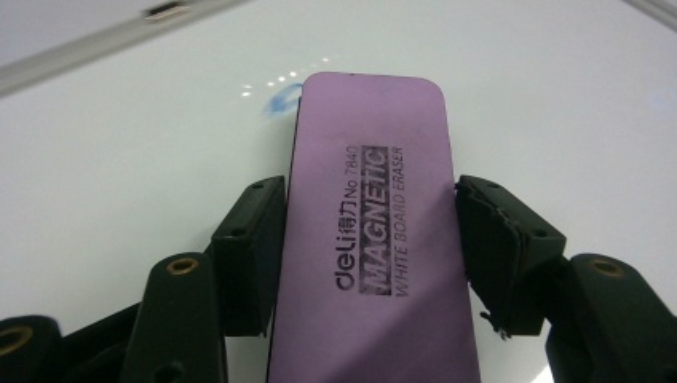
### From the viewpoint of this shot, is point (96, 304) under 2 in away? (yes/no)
no

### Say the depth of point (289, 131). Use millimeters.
It's 144 mm away.

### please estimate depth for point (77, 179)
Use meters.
0.129 m.

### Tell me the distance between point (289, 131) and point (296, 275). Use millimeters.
It's about 79 mm.

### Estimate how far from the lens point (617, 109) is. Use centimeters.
About 16.3 cm from the camera.

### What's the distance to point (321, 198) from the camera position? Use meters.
About 0.088 m.

